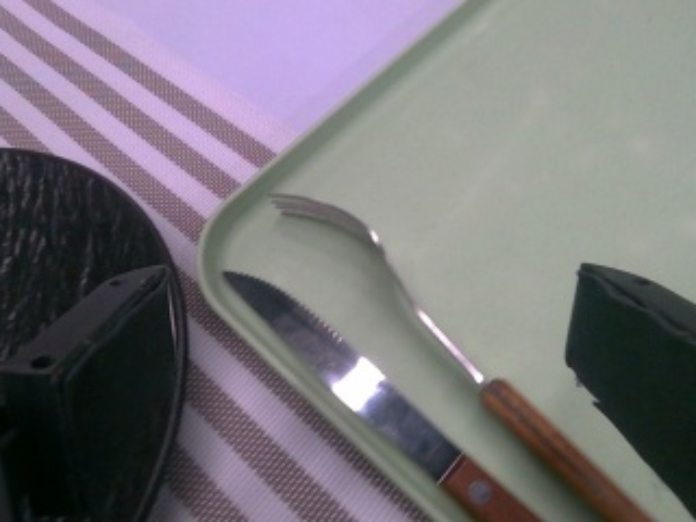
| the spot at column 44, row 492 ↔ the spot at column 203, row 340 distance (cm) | 11.6 |
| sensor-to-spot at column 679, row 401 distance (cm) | 7.3 |
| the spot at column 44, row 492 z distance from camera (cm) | 6.1 |
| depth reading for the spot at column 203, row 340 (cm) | 17.6 |
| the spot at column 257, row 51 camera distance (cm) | 25.2 |
